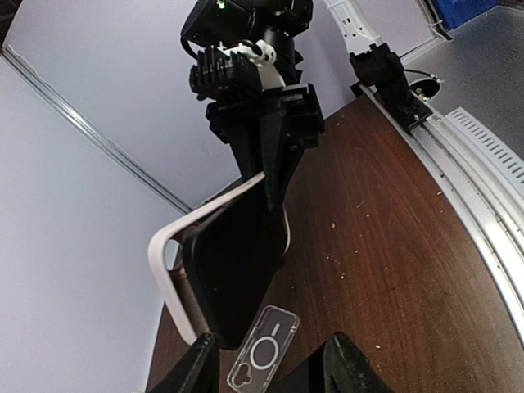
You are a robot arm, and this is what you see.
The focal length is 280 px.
What is the forward (approach-axis) distance from the jaw tips to the dark phone at <233, 251>?
(1) 2.7 inches (2) 5.3 inches (3) 10.6 inches
Answer: 1
Checking alignment with the dark phone at <233, 251>: does the arm go left or right?
(1) left (2) right
Answer: 1
